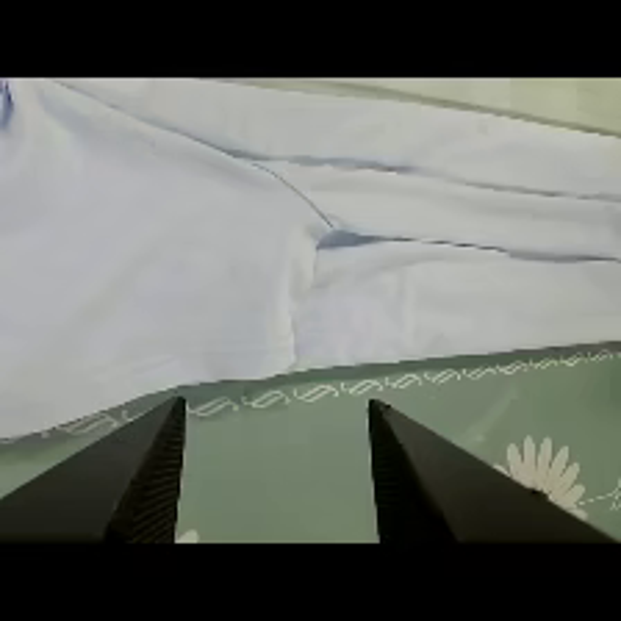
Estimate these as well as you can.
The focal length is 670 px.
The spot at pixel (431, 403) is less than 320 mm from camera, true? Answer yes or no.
No
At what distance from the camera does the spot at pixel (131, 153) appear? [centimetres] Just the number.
35.4
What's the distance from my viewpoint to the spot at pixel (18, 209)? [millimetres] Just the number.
325
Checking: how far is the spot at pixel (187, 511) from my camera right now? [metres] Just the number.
0.361
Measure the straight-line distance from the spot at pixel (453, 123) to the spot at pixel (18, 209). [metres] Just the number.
0.299
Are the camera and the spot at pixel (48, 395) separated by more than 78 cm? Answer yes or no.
No
